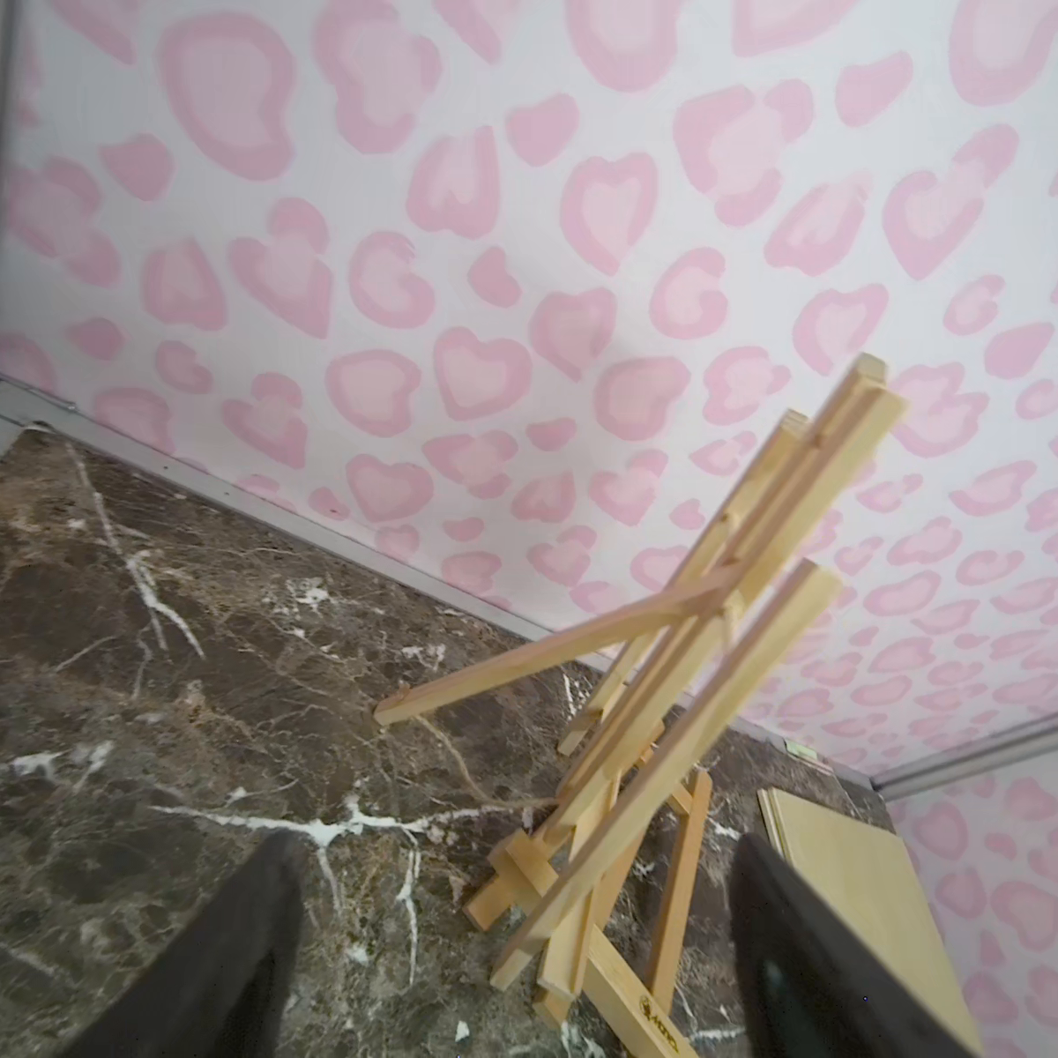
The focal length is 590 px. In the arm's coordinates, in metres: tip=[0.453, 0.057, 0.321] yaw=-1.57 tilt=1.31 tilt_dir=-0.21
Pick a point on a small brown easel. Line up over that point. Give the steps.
Small brown easel: pixel (811, 457)
Spot straight below the gripper: (106, 1046)
Error right in the image ≈ 0.148 m
Error up in the image ≈ 0.175 m
Image right, in the arm's axes = (cos(yaw), sin(yaw)) = (cos(-1.57), sin(-1.57)) = (0.001, -1.000)
Image up, in the arm's axes = (-sin(yaw), cos(yaw)) = (1.000, 0.001)
Move = error right × image right + error up × image up = 0.148 × (0.001, -1.000) + 0.175 × (1.000, 0.001) = (0.175, -0.148) m
New position = tip + move = (0.453, 0.057) + (0.175, -0.148) = (0.628, -0.091) m
Distance to move = √(0.175² + (-0.148)²) = 0.229 m
Lined up before the move (within 0.02 m)? 0.229 ≥ 0.02, so no
